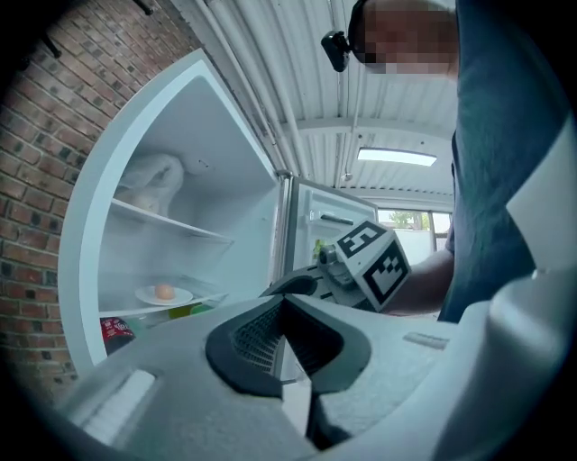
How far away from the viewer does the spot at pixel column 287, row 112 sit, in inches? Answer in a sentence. The distance from the camera to the spot at pixel column 287, row 112 is 45 in.
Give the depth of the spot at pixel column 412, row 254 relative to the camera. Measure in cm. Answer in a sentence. The camera is separated from the spot at pixel column 412, row 254 by 267 cm.
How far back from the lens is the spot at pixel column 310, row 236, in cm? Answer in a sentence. The z-distance from the camera to the spot at pixel column 310, row 236 is 45 cm.
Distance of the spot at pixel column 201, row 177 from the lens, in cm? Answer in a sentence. The spot at pixel column 201, row 177 is at a depth of 44 cm.
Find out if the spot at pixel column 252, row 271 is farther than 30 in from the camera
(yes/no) No.
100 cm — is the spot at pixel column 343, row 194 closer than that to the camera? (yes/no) Yes.
